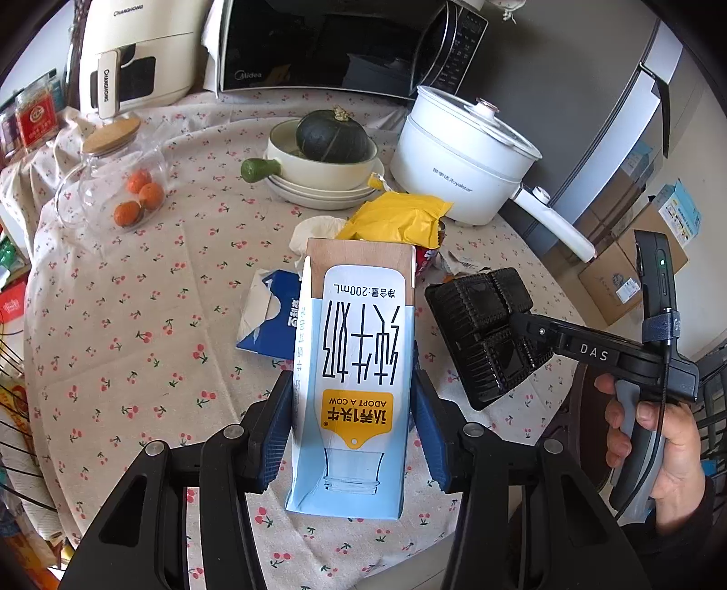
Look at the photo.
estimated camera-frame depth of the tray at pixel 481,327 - 200 millimeters
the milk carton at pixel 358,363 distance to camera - 102 millimeters
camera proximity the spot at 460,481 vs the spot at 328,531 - The spot at 460,481
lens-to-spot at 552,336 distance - 158 millimeters
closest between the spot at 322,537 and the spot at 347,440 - The spot at 347,440
